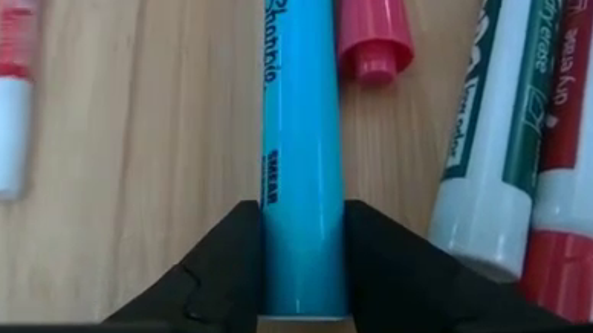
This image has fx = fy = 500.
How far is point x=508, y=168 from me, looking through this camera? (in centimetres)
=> 10.2
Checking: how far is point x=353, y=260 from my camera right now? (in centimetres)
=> 9.6
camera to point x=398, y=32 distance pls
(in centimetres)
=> 11.5
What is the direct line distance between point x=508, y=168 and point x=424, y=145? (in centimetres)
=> 2.4
